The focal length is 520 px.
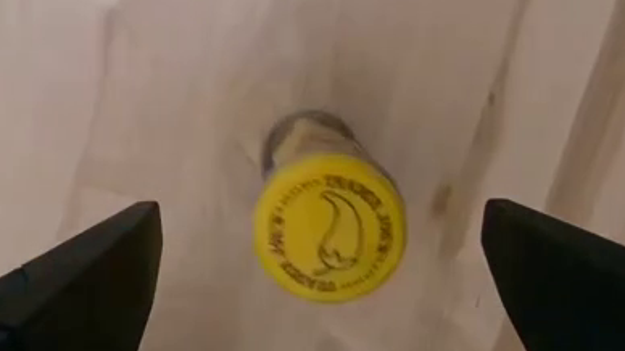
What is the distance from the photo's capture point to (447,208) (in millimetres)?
279

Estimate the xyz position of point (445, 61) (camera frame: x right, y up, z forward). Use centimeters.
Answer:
(6.5, 5.6, 26.0)

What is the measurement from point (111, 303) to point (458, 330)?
24.9cm

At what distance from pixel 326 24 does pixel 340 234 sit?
0.127 m

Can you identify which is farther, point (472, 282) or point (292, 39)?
point (472, 282)

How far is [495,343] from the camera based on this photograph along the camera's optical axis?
11.89 inches

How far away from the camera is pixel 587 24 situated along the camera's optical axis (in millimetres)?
262

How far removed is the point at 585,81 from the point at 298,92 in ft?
0.471

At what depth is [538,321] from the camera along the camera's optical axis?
93 millimetres

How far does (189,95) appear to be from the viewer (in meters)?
0.252

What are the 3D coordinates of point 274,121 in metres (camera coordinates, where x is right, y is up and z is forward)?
(-0.019, 0.027, 0.259)

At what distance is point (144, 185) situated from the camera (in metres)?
0.262

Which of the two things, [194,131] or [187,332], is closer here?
[194,131]

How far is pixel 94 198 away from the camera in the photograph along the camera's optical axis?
0.261 m

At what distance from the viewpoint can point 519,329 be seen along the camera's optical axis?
9.7cm

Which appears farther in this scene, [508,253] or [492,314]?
[492,314]

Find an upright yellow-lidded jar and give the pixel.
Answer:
(331,231)

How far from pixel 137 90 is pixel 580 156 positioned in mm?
227
